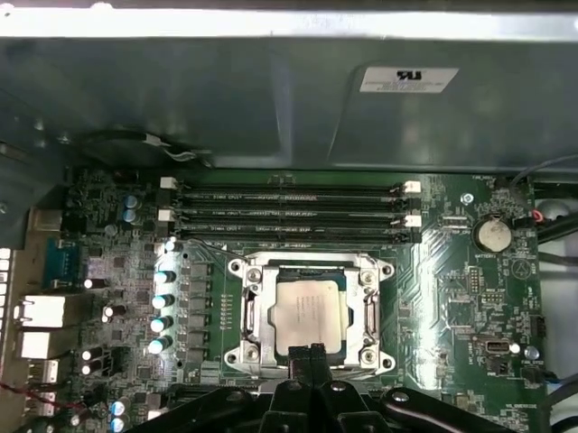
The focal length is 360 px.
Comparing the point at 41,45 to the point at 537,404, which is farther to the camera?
the point at 537,404

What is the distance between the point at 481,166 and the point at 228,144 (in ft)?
0.514

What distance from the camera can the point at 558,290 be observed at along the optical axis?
0.234 meters

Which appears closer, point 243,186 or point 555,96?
point 555,96

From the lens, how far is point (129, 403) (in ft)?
0.702

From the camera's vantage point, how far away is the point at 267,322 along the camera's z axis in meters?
0.210

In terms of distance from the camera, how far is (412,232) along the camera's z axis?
21.1 cm

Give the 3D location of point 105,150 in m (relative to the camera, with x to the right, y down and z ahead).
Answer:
(-0.103, -0.040, 0.201)

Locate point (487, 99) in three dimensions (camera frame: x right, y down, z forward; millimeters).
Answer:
(76, -46, 135)

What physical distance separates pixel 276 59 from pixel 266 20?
0.097 ft

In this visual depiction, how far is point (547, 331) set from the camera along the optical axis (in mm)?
230

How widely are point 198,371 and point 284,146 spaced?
14.4 centimetres

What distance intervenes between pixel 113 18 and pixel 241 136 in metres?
0.101

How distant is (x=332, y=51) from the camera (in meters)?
0.108

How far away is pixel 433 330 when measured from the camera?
0.716 ft

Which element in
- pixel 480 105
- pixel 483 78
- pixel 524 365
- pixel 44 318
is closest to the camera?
pixel 483 78

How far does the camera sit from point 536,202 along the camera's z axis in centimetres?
24.6
